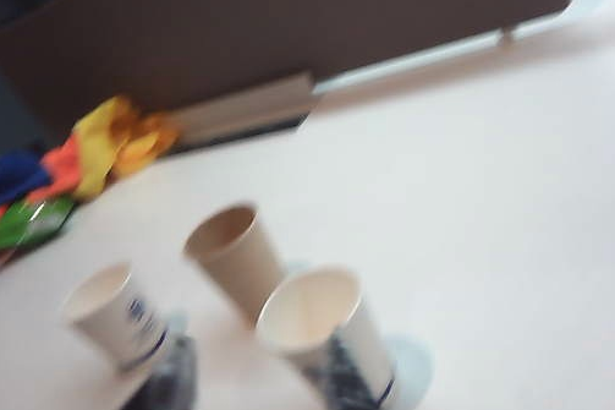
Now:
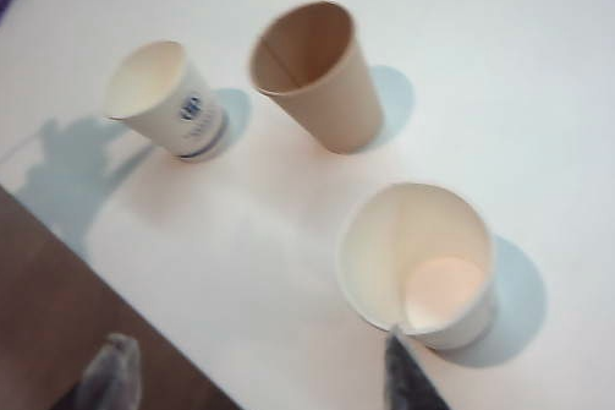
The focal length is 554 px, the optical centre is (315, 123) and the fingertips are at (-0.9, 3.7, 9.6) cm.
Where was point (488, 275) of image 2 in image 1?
[362, 294]
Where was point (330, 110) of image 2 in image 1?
[246, 273]
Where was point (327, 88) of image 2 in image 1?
[241, 246]
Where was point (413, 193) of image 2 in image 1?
[310, 283]
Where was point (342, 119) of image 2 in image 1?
[256, 284]
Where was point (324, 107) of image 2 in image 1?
[241, 267]
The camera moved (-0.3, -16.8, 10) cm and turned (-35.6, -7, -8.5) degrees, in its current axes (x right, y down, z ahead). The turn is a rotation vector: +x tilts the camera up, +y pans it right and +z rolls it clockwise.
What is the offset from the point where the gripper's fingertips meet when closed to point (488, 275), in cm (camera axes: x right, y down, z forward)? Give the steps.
Match in image 1: (362, 294)
Lens distortion: small
With the camera's turn undone = (362, 294) rotated by (35.6, 7, 8.5) degrees = (434, -50)
Shift in y = -50 - 275 = -325 px
Pixels from centre = -50 - 123 = -173 px
Depth = (focal length * move down - pixels from centre * move ahead) / shift = (554 * (-16.8) - (-173) * 10) / (-325) = (-9307.2 - (-1730)) / (-325) = -7577.2 / (-325) = 23.3 cm
Right of the camera = (x - centre x) * depth / focal length = (488 - 315) * 23.3 / 554 = 7.3 cm
Down from the camera = (y - centre y) * depth / focal length = (275 - 123) * 23.3 / 554 = 6.4 cm
Offset = (right, down, depth) - fingertips = (7.3, 6.4, 23.3) - (-0.9, 3.7, 9.6) = (8.2, 2.7, 13.7) cm
Would the fingertips close on that exact spot? no
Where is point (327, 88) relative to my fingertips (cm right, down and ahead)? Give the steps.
Match in image 1: (241, 246)
Lens distortion: small
With the camera's turn undone = (241, 246) rotated by (35.6, 7, 8.5) degrees = (318, -120)
Shift in y = -120 - 88 = -208 px
Pixels from centre = -120 - 123 = -243 px
Depth = (focal length * move down - pixels from centre * move ahead) / shift = (554 * (-16.8) - (-243) * 10) / (-208) = (-9307.2 - (-2430)) / (-208) = -6877.2 / (-208) = 33.1 cm
Right of the camera = (x - centre x) * depth / focal length = (327 - 315) * 33.1 / 554 = 0.7 cm
Down from the camera = (y - centre y) * depth / focal length = (88 - 123) * 33.1 / 554 = -2.1 cm
Offset = (right, down, depth) - fingertips = (0.7, -2.1, 33.1) - (-0.9, 3.7, 9.6) = (1.6, -5.8, 23.5) cm
Would the fingertips close on that exact spot? no
